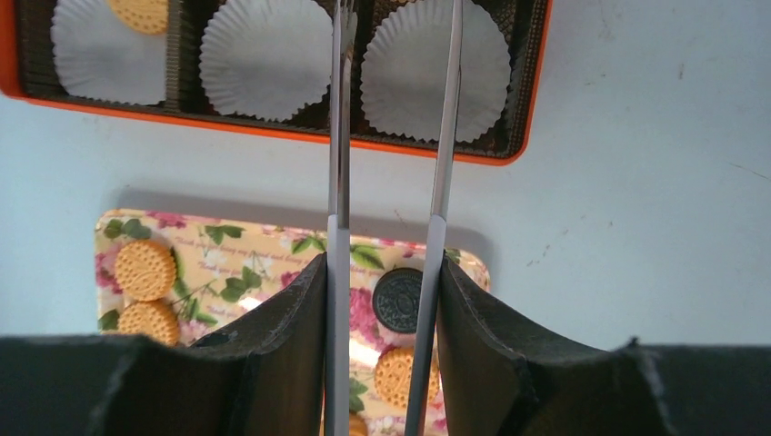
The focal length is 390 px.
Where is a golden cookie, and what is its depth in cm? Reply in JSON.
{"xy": [145, 268], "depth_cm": 29.5}
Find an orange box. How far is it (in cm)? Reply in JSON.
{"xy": [55, 104], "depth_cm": 23.6}
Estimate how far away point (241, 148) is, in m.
0.284
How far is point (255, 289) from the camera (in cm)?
29.7
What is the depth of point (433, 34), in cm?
23.8
